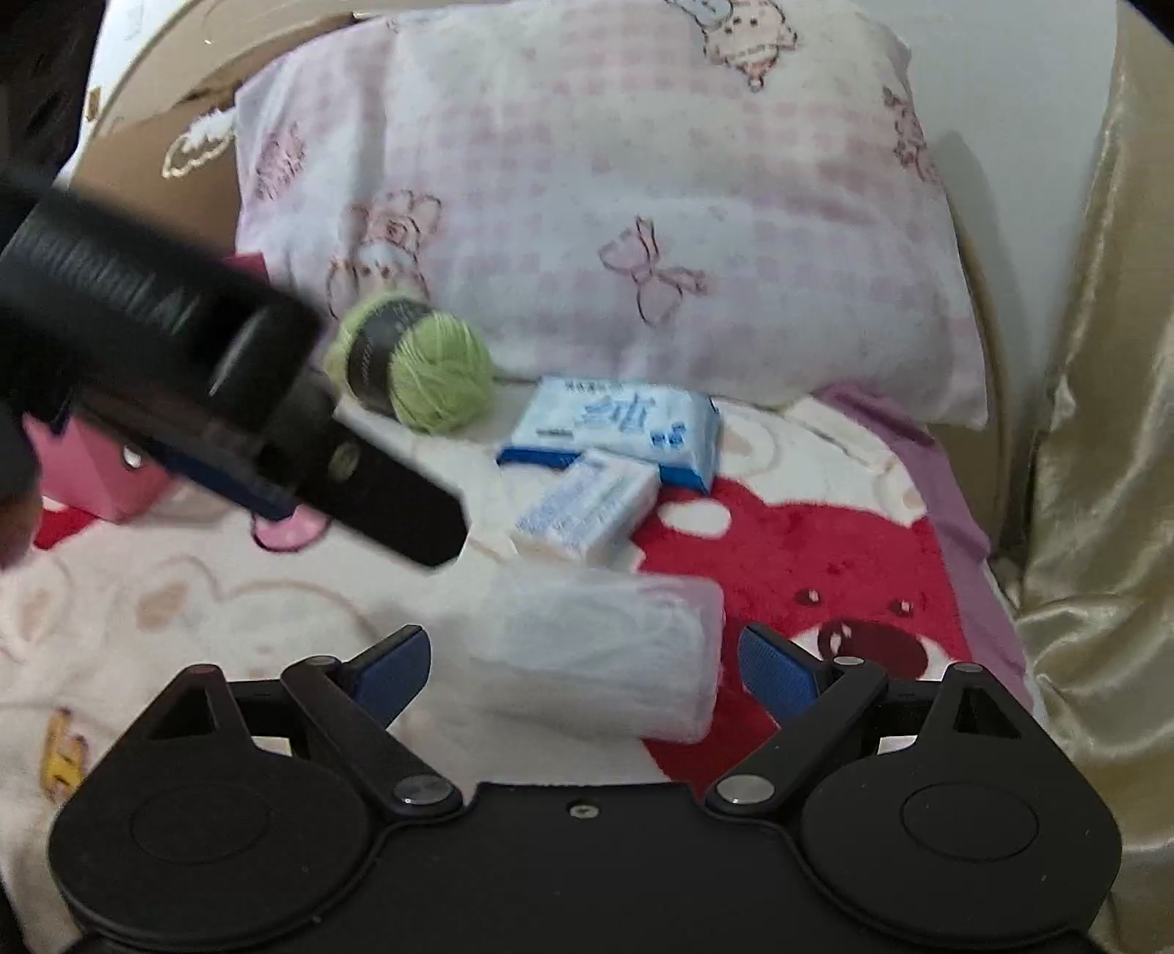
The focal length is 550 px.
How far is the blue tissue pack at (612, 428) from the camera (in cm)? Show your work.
True size ≈ 11.7 cm
Edges: (523, 416), (716, 444)
Apparent size = √((716 − 523)² + (444 − 416)²) = 195 px
Depth = focal length × true size ÷ apparent size = 550 × 11.7 ÷ 195 = 33.0 cm
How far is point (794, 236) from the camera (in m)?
0.32
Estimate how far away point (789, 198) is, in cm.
31.7
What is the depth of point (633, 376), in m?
0.37
